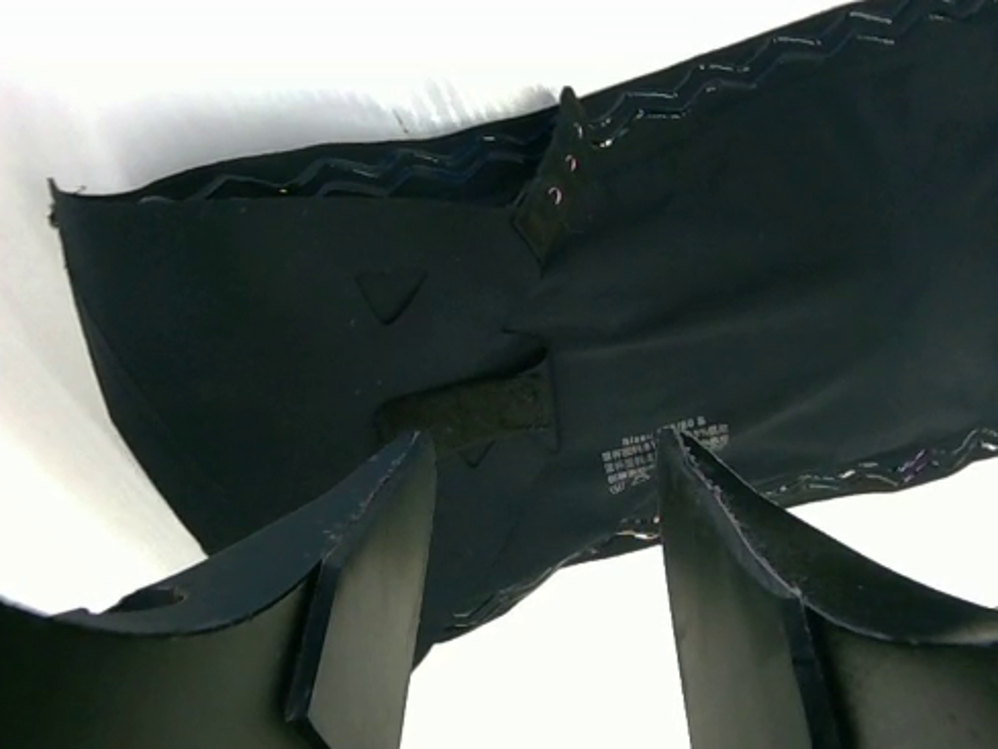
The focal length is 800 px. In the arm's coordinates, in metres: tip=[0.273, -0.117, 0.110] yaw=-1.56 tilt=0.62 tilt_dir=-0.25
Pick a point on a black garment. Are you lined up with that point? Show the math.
Black garment: pixel (864, 243)
Spot straight below the gripper: (495, 346)
Offset right in the picture ≈ 0.118 m
Offset up in the picture ≈ 0.023 m
Picture right, in the arm's axes = (cos(yaw), sin(yaw)) = (cos(-1.56), sin(-1.56)) = (0.011, -1.000)
Picture up, in the arm's axes = (-sin(yaw), cos(yaw)) = (1.000, 0.011)
Move = offset right · picture right + offset up · picture up = 0.118 · (0.011, -1.000) + 0.023 · (1.000, 0.011) = (0.024, -0.118) m
Goal = tip + move = (0.273, -0.117) + (0.024, -0.118) = (0.297, -0.235) m
Distance to move = √(0.024² + (-0.118)²) = 0.120 m
Lined up (within 0.02 m)? 0.120 ≥ 0.02, so no
